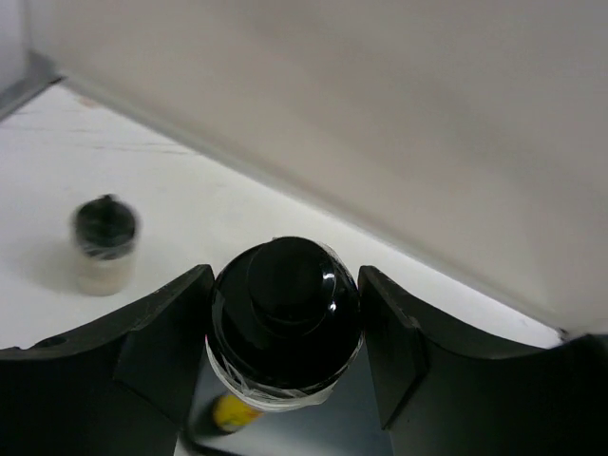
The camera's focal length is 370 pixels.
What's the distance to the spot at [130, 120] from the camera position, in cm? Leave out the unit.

61.0

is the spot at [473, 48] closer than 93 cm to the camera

yep

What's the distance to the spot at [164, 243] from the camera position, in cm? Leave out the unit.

51.0

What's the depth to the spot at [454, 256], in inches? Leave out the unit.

29.4

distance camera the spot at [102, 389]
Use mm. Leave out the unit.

68

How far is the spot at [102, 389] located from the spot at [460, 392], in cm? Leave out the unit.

6.3

